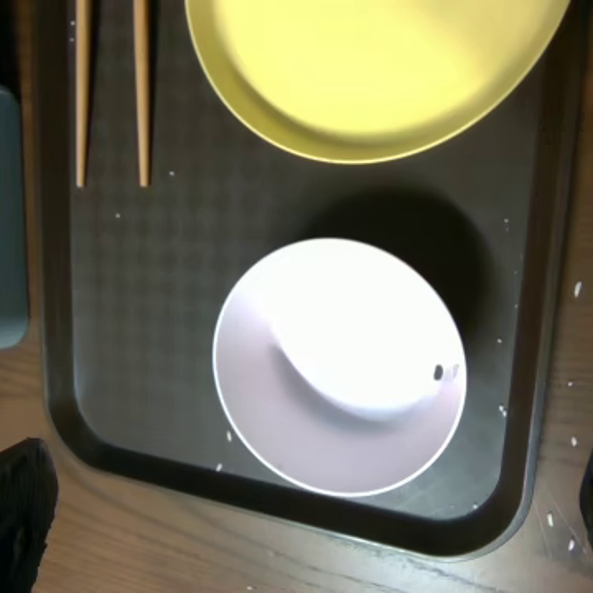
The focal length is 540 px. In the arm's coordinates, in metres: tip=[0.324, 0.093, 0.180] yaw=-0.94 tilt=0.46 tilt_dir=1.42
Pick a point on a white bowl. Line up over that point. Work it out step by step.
White bowl: at (340, 361)
Going straight down, the gripper lands at: (434, 325)
Gap right in the picture ≈ -0.049 m
Gap up in the picture ≈ -0.023 m
Picture right, in the arm's axes = (cos(yaw), sin(yaw)) = (cos(-0.94), sin(-0.94)) = (0.590, -0.808)
Picture up, in the arm's axes = (-sin(yaw), cos(yaw)) = (0.808, 0.590)
Move = gap right * picture right + gap up * picture up = -0.049 * (0.590, -0.808) + (-0.023) * (0.808, 0.590) = (-0.047, 0.026) m
Goal = tip + move = (0.324, 0.093) + (-0.047, 0.026) = (0.277, 0.119) m
Length of the move = sqrt((-0.047)^2 + 0.026^2) = 0.054 m
Lined up to begin with (within 0.02 m)? 0.054 >= 0.02, so no
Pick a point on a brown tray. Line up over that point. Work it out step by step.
Brown tray: at (149, 249)
Going straight down, the gripper lands at: (434, 325)
Gap right in the picture ≈ -0.170 m
Gap up in the picture ≈ 0.035 m
Picture right, in the arm's axes = (cos(yaw), sin(yaw)) = (cos(-0.94), sin(-0.94)) = (0.590, -0.808)
Picture up, in the arm's axes = (-sin(yaw), cos(yaw)) = (0.808, 0.590)
Move = gap right * picture right + gap up * picture up = -0.170 * (0.590, -0.808) + 0.035 * (0.808, 0.590) = (-0.072, 0.158) m
Goal = tip + move = (0.324, 0.093) + (-0.072, 0.158) = (0.252, 0.251) m
Length of the move = sqrt((-0.072)^2 + 0.158^2) = 0.174 m
Lined up to begin with (within 0.02 m)? 0.174 >= 0.02, so no
